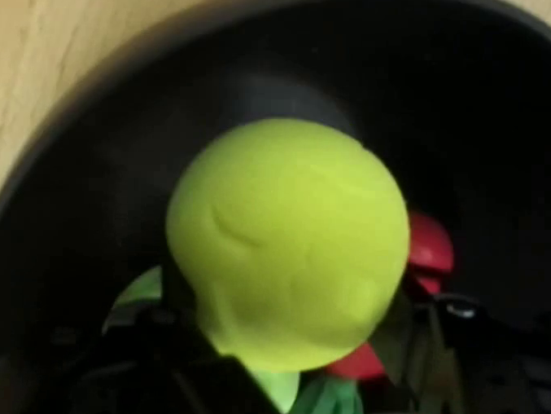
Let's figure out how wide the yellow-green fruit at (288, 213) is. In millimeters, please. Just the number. 53
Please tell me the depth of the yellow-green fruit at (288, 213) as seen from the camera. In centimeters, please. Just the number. 13.2
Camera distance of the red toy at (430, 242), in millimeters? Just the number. 193
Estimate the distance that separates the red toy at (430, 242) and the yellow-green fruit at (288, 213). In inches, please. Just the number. 3.2
